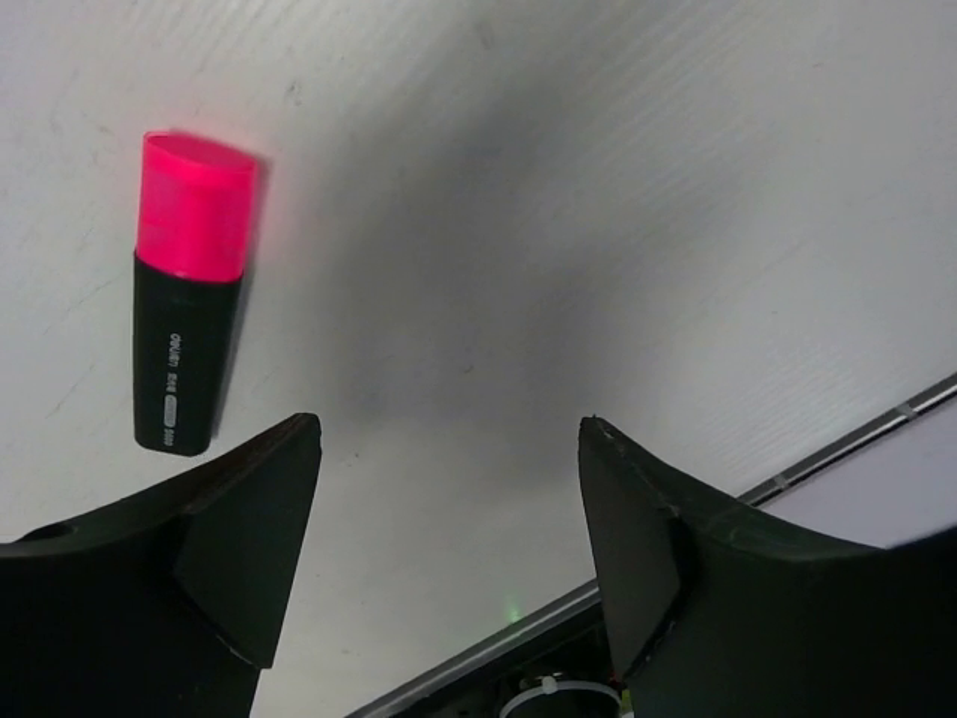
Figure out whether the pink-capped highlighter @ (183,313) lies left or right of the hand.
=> Should be left.
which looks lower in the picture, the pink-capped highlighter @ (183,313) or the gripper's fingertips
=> In the picture, the gripper's fingertips appear lower than the pink-capped highlighter @ (183,313).
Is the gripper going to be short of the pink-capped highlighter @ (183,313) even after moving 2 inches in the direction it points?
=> nope
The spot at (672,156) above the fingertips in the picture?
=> Yep.
